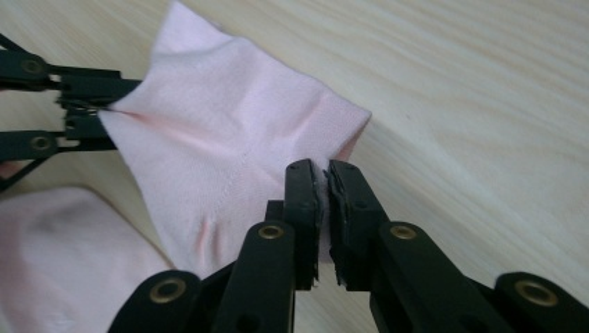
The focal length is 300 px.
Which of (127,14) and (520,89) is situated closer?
(520,89)

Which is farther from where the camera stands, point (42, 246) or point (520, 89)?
point (42, 246)

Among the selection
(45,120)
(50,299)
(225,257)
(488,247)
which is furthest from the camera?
(45,120)

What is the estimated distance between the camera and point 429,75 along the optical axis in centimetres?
15.7

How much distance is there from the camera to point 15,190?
19.3cm

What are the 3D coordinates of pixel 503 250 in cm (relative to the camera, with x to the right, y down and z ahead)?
(9.1, 3.7, 13.0)

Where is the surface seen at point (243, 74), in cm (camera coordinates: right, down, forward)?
(-1.8, -3.2, 10.6)

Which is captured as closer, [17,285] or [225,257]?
[225,257]

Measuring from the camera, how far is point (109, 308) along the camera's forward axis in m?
0.154

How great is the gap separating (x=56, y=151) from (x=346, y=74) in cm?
13.6

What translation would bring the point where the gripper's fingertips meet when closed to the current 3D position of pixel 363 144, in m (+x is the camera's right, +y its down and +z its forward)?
(0.026, -0.017, 0.042)

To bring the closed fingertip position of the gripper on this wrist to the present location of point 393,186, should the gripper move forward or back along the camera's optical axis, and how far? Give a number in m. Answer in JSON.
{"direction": "forward", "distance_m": 0.033}

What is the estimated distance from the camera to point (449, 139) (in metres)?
0.146

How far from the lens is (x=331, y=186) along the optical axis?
3.42 inches

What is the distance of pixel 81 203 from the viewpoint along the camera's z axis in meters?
0.177

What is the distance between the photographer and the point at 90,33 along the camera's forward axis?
21.7 centimetres

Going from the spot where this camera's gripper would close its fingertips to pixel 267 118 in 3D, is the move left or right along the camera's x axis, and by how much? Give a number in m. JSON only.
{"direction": "left", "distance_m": 0.018}

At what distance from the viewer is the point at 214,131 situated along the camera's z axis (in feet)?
0.330

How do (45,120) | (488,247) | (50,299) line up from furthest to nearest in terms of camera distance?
(45,120) > (50,299) > (488,247)

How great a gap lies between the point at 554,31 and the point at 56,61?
310 millimetres

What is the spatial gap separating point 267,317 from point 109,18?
0.251m

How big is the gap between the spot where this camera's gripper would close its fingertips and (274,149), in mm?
24

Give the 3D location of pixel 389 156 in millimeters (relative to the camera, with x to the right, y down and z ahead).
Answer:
(47, -5, 150)

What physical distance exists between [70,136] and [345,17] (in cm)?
15.1

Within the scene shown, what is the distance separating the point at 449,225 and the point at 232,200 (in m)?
0.101

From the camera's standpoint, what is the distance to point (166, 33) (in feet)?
0.404
